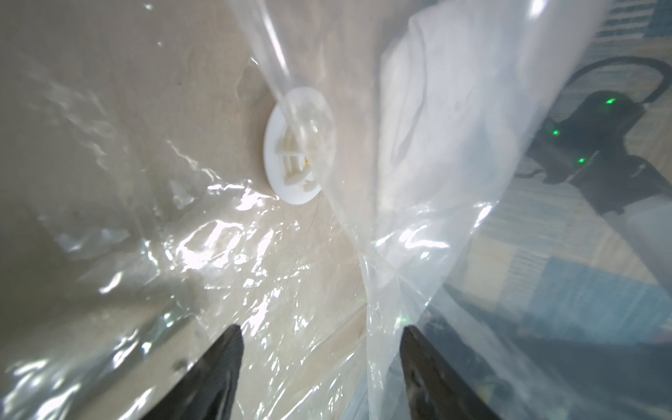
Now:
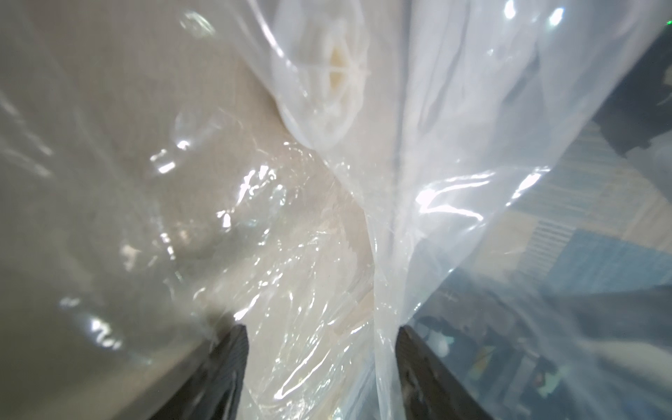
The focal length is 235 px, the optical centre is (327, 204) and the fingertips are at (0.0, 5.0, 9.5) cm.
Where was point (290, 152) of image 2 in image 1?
[275, 208]
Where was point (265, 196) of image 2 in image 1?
[255, 239]
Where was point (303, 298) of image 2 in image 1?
[287, 324]
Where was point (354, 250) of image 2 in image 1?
[332, 282]
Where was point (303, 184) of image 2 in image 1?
[286, 229]
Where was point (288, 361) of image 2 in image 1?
[274, 383]
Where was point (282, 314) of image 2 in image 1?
[268, 339]
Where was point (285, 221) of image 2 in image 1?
[271, 257]
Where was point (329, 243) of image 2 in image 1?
[309, 276]
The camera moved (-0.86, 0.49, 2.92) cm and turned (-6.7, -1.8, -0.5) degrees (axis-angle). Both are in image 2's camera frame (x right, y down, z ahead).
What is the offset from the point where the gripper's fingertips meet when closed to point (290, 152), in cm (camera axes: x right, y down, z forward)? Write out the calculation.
Match in image 1: (275, 208)
Lens distortion: small, but non-square pixels can throw off triangulation
Depth ≈ 8.9 cm
Right of the camera ≈ -1.4 cm
Down from the camera ≈ -1.8 cm
From the fingertips = (right, down, depth) − fingertips = (-1.4, -1.8, 8.9) − (0.0, 5.0, 9.5) = (-1.4, -6.8, -0.6) cm
Is that point where the fingertips would close? no
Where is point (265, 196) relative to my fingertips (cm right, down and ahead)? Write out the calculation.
Match in image 1: (255, 239)
Lens distortion: small, but non-square pixels can throw off triangulation
Depth ≈ 8.6 cm
Right of the camera = (x − centre x) × depth / focal length = (265 − 327) × 8.6 / 235 = -2.3 cm
Down from the camera = (y − centre y) × depth / focal length = (196 − 204) × 8.6 / 235 = -0.3 cm
From the fingertips = (right, down, depth) − fingertips = (-2.3, -0.3, 8.6) − (0.0, 5.0, 9.5) = (-2.3, -5.3, -0.9) cm
Is that point where the fingertips would close? no
